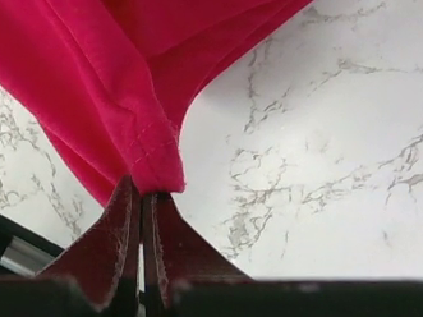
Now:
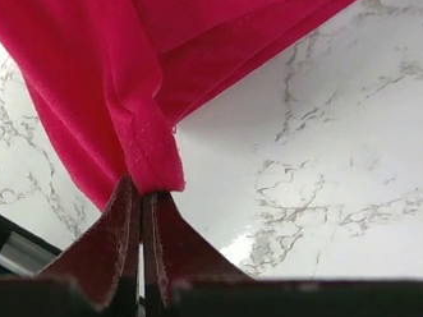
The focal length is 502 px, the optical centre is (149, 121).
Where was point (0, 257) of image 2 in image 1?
[4, 259]
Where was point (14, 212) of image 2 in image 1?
[18, 213]
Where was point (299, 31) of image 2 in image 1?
[256, 37]
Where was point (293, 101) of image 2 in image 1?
[256, 96]
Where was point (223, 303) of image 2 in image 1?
on the gripper
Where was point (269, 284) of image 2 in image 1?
on the gripper
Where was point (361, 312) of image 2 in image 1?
on the gripper
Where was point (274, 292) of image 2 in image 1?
on the gripper
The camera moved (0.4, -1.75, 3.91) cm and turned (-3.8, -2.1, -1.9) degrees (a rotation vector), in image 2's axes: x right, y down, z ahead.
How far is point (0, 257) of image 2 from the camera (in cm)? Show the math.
In image 1: (4, 259)
Lens distortion: small
With the camera's turn undone = (4, 259) rotated by (3.8, 2.1, 1.9) degrees = (22, 218)
Disparity in y = 218 - 257 = -39 px
Pixels from centre = 218 - 121 = 97 px
Depth = (focal length · move down - pixels from centre · move ahead) / disparity = (502 · (-1.75) - 97 · 3.91) / (-39) = (-878.5 - 379.27) / (-39) = -1257.77 / (-39) = 32.3 cm
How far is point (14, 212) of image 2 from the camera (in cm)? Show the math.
In image 1: (18, 213)
Lens distortion: small
With the camera's turn undone = (18, 213) rotated by (3.8, 2.1, 1.9) degrees = (36, 174)
Disparity in y = 174 - 212 = -38 px
Pixels from centre = 174 - 121 = 53 px
Depth = (focal length · move down - pixels from centre · move ahead) / disparity = (502 · (-1.75) - 53 · 3.91) / (-38) = (-878.5 - 207.23) / (-38) = -1085.73 / (-38) = 28.6 cm
